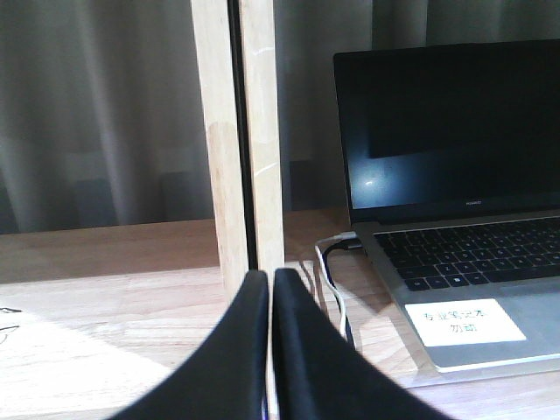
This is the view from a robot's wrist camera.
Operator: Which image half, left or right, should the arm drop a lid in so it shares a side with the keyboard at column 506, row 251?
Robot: right
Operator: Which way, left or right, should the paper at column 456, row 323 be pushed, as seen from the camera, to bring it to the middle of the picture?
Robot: left
